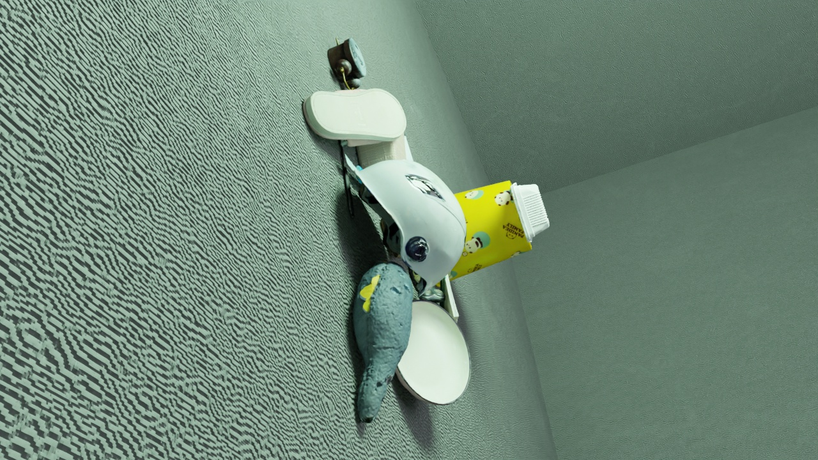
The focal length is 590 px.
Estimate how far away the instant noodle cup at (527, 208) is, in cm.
139.0
